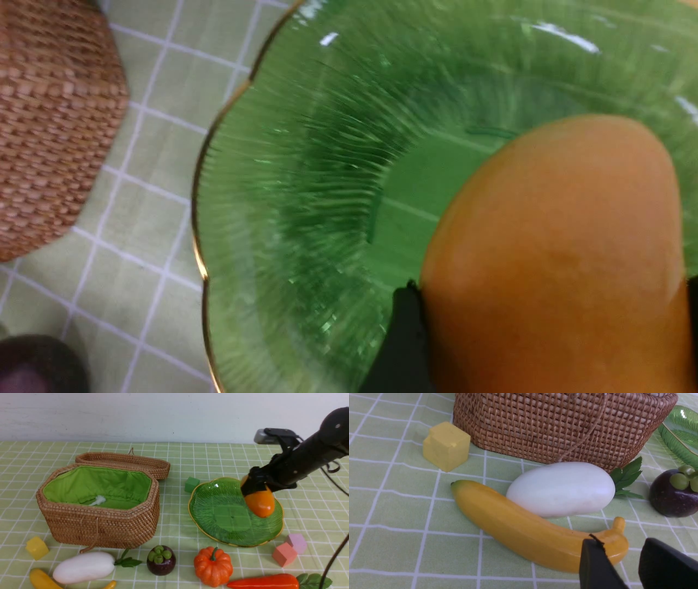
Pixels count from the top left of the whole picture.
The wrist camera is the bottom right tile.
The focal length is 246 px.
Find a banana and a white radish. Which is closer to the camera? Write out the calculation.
Banana: pixel (513, 526), depth ~ 21.6 cm
White radish: pixel (561, 488), depth ~ 24.7 cm
Compare the depths: 21.6 < 24.7
Answer: banana
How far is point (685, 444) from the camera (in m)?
0.546
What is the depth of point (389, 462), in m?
0.269
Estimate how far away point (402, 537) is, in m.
0.216
